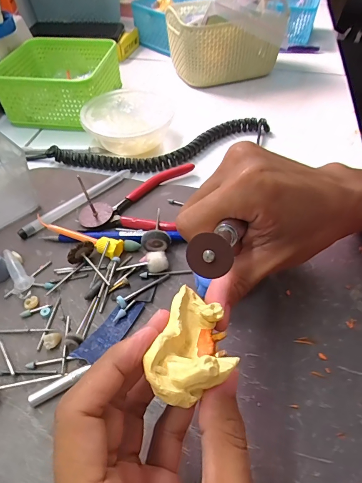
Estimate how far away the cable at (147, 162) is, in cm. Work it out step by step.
Opposite edges: (30, 161), (269, 127)
Actual size ≈ 27.7 cm
Size in the image = √((269 - 30)² + (161 - 127)²) = 241 px
Focal length ≈ 320 px
Depth = focal length × actual size / size in the image = 320 × 27.7 / 241 = 36.8 cm
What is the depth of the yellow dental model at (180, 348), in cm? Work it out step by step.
Opposite edges: (220, 304), (164, 402)
Actual size ≈ 5.1 cm
Size in the image = √((220 - 164)² + (402 - 304)²) = 113 px
Depth = focal length × actual size / size in the image = 320 × 5.1 / 113 = 14.4 cm
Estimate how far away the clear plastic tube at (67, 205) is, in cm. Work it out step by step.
Opposite edges: (19, 236), (129, 170)
Actual size ≈ 12.6 cm
Size in the image = √((129 - 19)² + (236 - 170)²) = 128 px
Depth = focal length × actual size / size in the image = 320 × 12.6 / 128 = 31.5 cm
